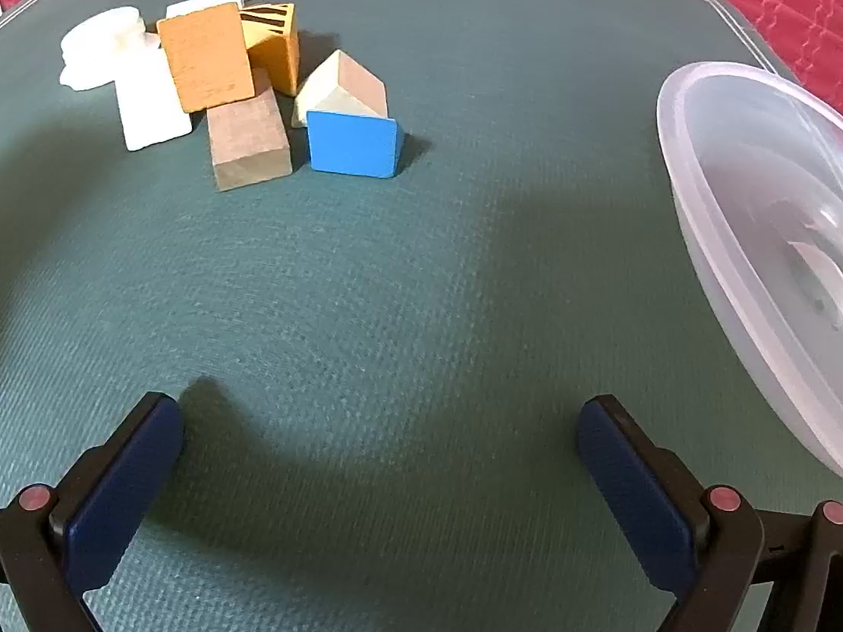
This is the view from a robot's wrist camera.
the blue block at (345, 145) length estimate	3.1 cm
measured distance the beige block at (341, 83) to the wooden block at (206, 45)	5.3 cm
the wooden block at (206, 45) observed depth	14.8 cm
